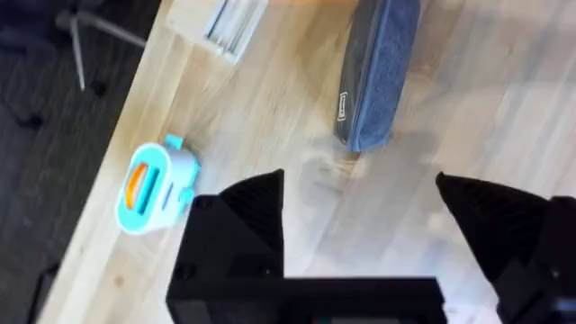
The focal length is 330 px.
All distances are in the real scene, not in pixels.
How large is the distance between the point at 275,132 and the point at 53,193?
161.2 cm

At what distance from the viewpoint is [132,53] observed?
5.023ft

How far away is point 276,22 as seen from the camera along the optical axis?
50.9cm

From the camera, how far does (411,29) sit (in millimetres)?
388

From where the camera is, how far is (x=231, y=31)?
1.655 feet

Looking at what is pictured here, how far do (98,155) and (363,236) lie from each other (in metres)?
1.495

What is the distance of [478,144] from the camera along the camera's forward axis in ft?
1.442

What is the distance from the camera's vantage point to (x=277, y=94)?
0.509 metres

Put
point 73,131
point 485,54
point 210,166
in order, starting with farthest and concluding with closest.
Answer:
point 73,131 → point 210,166 → point 485,54

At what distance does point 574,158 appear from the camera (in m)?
0.413

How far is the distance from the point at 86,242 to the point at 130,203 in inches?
8.25

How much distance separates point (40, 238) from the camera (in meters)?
1.661

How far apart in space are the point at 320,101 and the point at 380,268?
0.259 m

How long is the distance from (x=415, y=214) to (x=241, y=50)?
359 millimetres

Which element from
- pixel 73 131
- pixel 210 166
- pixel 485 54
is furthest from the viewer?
pixel 73 131

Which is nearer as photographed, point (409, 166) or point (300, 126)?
point (409, 166)

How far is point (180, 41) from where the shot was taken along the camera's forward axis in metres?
0.552

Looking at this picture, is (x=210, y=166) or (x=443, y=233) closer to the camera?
(x=443, y=233)

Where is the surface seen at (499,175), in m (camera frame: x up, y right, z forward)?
(-0.014, 0.283, 0.434)

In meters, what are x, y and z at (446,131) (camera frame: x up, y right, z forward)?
(0.046, 0.221, 0.449)

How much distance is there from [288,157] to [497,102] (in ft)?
0.964

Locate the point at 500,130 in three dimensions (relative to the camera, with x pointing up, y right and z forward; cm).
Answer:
(4.7, 28.5, 43.3)
